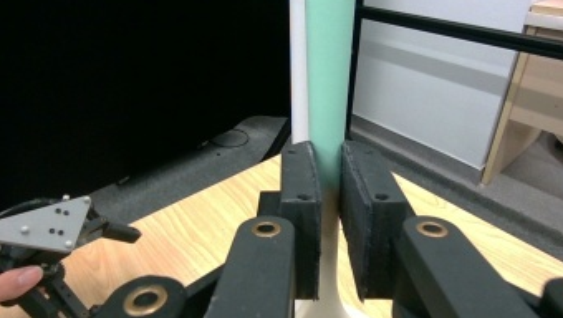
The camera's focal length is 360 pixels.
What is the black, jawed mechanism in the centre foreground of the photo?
A robotic gripper

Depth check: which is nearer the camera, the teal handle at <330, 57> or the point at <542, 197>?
teal handle at <330, 57>

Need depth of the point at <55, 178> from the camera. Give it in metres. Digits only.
1.3

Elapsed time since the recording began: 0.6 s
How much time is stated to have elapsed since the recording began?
0.6 seconds

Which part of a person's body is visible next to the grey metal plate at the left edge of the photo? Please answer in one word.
Finger

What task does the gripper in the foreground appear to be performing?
Gripping an upright object

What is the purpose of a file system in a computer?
A file system organises how data is stored on and retrieved from a storage device.

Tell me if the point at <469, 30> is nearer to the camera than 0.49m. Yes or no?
no

